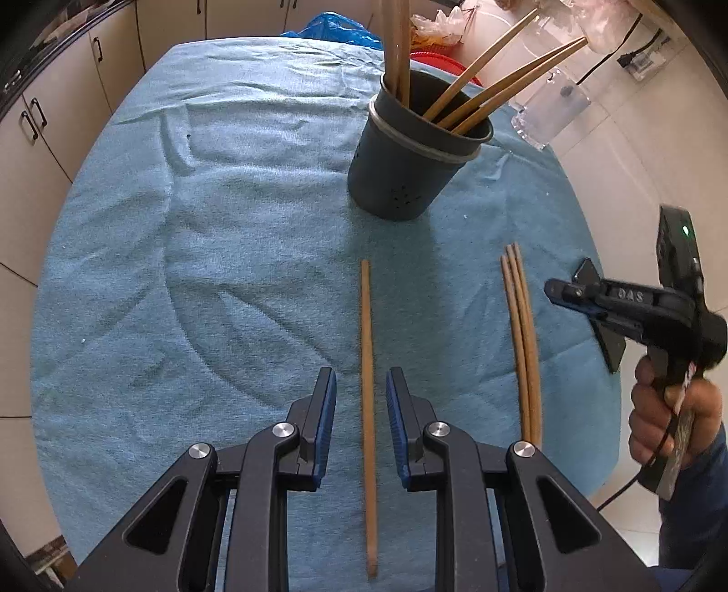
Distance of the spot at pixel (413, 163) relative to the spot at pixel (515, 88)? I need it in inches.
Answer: I'd say 3.9 inches.
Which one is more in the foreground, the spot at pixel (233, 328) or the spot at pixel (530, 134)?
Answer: It's the spot at pixel (233, 328).
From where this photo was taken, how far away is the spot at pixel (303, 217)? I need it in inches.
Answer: 7.9 inches, roughly.
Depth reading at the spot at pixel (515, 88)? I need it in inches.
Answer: It's about 5.0 inches away.
